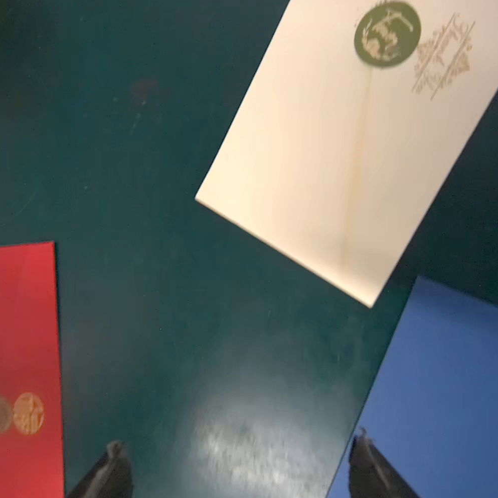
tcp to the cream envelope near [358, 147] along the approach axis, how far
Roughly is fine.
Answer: 11 cm ahead.
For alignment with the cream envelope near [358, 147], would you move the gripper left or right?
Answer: Right, that's it.
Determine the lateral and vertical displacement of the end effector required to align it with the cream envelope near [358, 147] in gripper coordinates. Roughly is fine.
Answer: It's 6 cm to the right and 6 cm up.
